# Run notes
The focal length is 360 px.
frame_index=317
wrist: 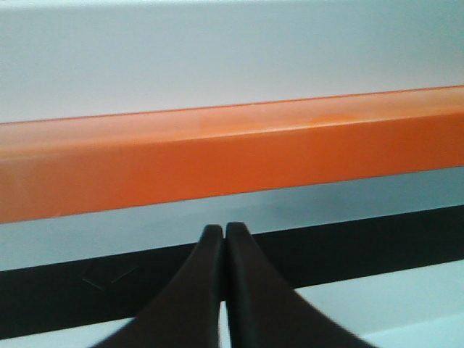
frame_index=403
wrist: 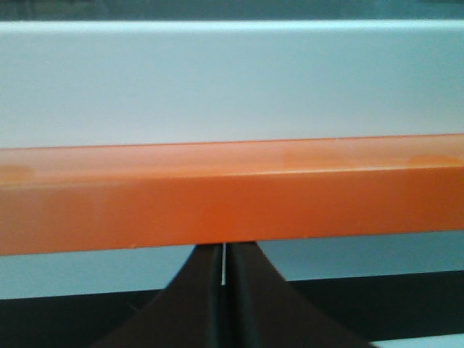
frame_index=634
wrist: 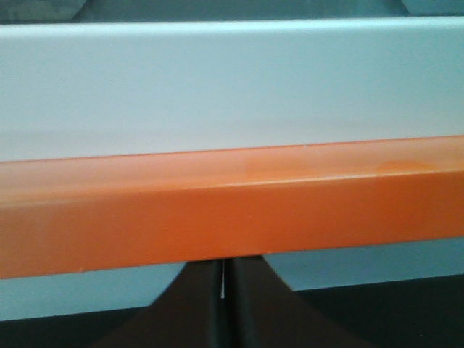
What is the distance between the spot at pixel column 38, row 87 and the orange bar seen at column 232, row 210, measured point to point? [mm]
62 millimetres
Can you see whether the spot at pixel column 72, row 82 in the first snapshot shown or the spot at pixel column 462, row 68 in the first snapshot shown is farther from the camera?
The spot at pixel column 462, row 68 in the first snapshot shown
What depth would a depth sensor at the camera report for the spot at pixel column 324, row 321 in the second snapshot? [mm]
66 millimetres
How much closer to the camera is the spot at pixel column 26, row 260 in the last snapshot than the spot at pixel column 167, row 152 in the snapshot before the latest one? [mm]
32 millimetres
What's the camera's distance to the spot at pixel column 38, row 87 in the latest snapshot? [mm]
97 millimetres
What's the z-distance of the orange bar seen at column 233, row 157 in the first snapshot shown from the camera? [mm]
120 millimetres
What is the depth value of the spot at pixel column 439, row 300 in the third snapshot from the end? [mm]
186 millimetres
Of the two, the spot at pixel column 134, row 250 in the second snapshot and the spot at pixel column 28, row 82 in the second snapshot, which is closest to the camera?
The spot at pixel column 28, row 82 in the second snapshot
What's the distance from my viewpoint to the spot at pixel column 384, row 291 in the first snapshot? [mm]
191 millimetres
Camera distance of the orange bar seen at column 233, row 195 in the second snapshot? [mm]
97 millimetres
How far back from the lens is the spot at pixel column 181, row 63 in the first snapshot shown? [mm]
130 millimetres
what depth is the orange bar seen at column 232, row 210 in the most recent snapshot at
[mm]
88 millimetres
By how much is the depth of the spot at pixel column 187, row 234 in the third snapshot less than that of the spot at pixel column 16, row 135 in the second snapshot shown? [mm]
34 millimetres
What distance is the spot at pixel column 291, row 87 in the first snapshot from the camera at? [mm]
142 millimetres
